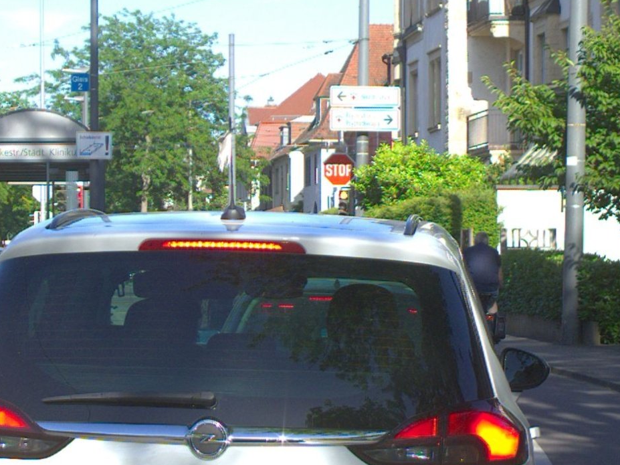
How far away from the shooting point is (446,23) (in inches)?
2815

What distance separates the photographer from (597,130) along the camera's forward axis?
114 ft

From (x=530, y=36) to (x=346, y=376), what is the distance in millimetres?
58864

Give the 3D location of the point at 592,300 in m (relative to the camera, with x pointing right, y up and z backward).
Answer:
(4.25, -1.02, -34.79)

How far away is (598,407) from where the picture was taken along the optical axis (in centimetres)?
2294

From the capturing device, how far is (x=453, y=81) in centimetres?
7056

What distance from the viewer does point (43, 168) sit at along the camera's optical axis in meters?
35.3

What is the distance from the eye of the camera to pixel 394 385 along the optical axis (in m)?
6.05

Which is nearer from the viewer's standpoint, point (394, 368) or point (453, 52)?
point (394, 368)

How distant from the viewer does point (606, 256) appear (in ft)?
123

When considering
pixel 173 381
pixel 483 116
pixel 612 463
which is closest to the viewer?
pixel 173 381

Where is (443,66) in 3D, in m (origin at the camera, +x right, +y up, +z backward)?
(4.17, 5.14, -71.81)

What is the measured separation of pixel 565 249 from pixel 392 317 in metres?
33.2

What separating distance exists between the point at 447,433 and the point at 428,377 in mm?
200

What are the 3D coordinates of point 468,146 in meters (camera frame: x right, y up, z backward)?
(4.62, 2.50, -67.33)

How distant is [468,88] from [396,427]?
61593mm

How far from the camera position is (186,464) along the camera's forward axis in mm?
5928

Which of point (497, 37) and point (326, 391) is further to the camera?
point (497, 37)

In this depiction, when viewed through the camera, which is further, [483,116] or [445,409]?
[483,116]

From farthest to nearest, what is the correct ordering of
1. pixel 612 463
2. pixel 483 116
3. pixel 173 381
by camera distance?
pixel 483 116 > pixel 612 463 > pixel 173 381

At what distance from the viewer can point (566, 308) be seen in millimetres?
37124

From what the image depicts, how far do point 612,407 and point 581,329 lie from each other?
1380cm

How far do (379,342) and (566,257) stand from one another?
31.9 m
